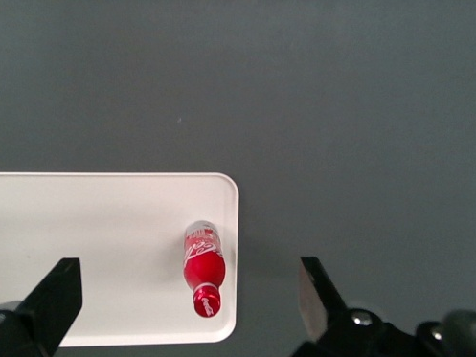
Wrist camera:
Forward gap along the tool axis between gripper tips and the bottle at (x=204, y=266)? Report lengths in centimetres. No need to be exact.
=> Still 27 centimetres.
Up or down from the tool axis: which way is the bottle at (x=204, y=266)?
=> Shift down.
